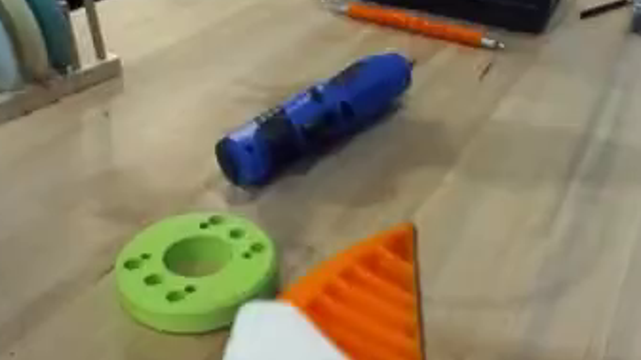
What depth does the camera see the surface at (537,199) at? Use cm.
49.4 cm
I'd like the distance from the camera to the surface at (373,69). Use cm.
57.1 cm
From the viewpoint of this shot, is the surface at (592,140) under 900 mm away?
yes
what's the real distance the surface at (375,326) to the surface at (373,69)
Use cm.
44.0 cm
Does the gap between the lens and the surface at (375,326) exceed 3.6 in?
yes
